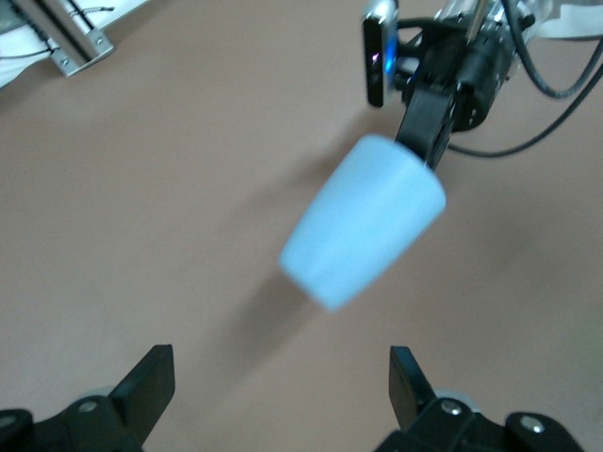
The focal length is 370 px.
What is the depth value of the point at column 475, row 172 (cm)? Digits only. 57.5
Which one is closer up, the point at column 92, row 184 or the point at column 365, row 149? point at column 365, row 149
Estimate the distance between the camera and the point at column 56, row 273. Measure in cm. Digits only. 50.6
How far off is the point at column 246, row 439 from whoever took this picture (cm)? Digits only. 51.5
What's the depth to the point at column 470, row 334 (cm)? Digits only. 55.5
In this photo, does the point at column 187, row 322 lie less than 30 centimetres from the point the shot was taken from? no
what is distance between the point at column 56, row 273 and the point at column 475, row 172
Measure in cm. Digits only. 64.0
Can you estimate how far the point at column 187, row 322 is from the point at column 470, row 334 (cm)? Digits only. 42.4
